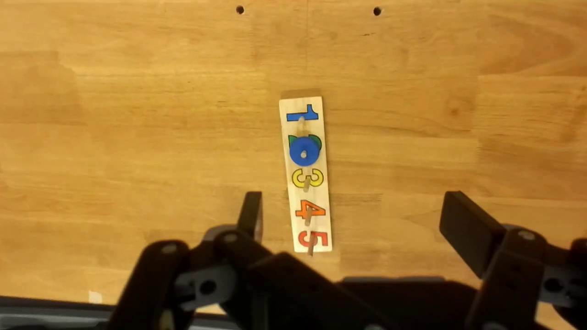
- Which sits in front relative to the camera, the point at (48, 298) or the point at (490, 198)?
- The point at (490, 198)
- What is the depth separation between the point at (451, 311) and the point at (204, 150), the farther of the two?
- 0.379 meters
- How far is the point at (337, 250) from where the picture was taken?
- 0.486 meters
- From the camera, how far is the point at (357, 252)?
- 0.483 meters
